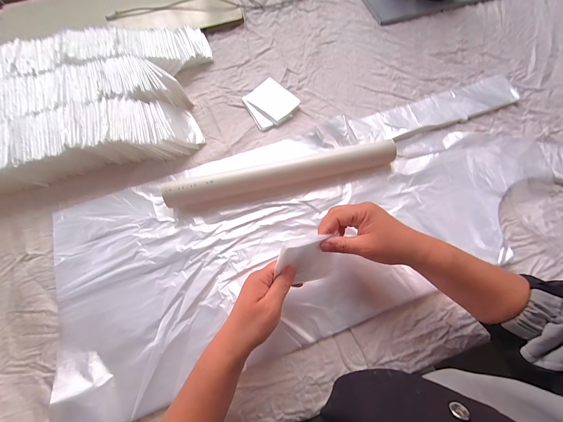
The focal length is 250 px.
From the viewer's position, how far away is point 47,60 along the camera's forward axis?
0.42m

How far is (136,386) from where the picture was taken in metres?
0.30

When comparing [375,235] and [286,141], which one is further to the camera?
[286,141]

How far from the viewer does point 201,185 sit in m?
0.36

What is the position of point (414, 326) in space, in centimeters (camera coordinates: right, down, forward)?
(17.9, 15.6, 33.2)

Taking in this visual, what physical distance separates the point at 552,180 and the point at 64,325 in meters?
0.75

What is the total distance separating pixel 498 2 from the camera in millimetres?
563

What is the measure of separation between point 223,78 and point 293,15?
0.24 m

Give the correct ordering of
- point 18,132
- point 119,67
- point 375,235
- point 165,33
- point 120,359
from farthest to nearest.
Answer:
1. point 165,33
2. point 119,67
3. point 18,132
4. point 120,359
5. point 375,235

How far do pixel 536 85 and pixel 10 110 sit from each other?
922 mm

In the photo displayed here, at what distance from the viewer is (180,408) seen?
230mm

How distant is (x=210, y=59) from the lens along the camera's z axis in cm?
50.8

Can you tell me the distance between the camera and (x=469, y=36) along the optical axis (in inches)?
20.46

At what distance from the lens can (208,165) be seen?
0.41 m

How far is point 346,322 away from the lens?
328 mm

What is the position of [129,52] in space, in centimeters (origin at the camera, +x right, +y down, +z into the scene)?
(-27.3, -28.5, 44.1)

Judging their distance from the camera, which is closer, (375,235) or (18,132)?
(375,235)

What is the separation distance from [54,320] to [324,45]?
0.67 m

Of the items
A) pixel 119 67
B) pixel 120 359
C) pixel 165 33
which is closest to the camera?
pixel 120 359

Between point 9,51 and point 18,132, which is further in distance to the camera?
point 9,51

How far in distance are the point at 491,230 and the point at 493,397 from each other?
0.24 meters

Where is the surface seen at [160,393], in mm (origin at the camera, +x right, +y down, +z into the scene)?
(-146, 221, 298)

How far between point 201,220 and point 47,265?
22.6cm
